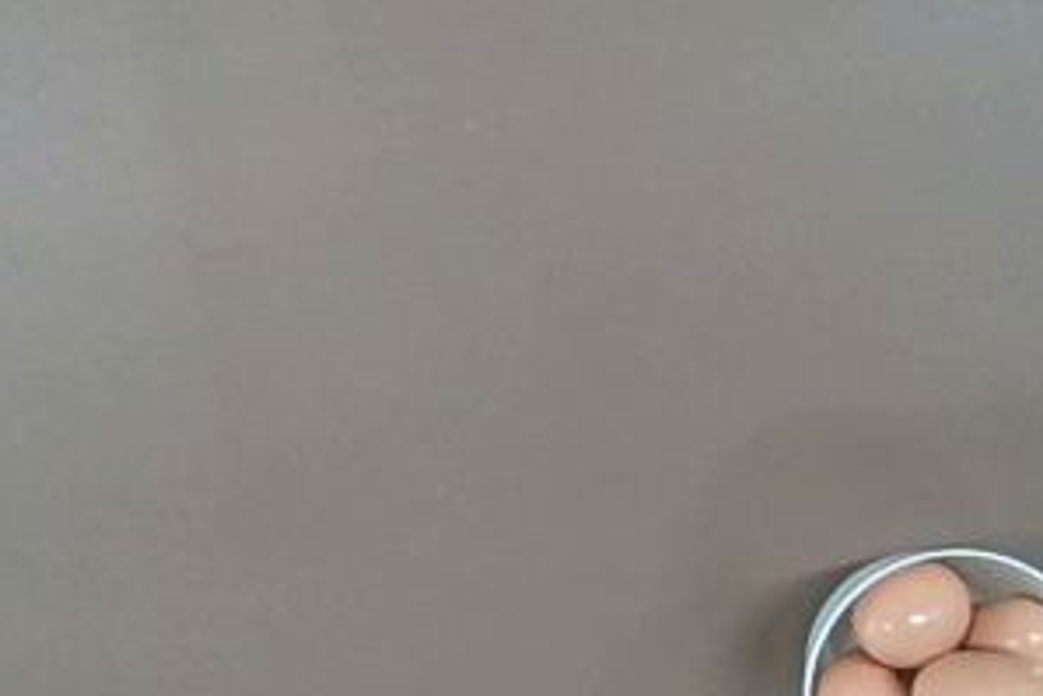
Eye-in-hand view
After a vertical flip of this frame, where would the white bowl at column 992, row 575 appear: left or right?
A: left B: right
B

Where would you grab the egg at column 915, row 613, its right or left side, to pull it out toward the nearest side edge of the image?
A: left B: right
B

